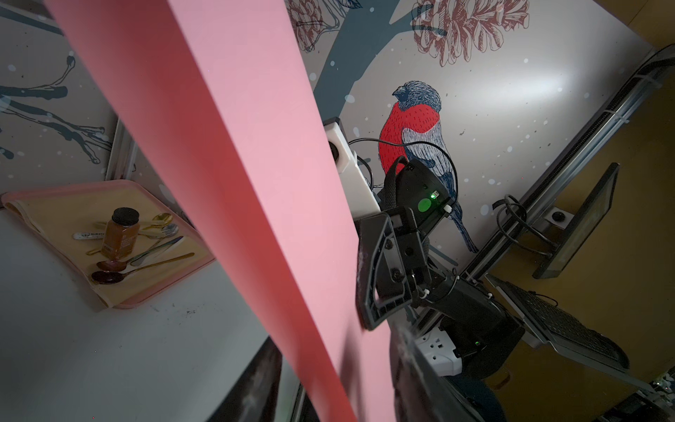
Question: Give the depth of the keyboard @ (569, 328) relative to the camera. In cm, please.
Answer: 54.2

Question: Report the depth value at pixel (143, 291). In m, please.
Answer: 0.503

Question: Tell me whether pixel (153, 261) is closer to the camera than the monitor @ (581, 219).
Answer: No.

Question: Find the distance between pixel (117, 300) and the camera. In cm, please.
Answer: 45.6

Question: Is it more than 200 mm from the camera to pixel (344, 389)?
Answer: No.

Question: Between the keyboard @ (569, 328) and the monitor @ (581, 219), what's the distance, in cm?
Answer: 28.8

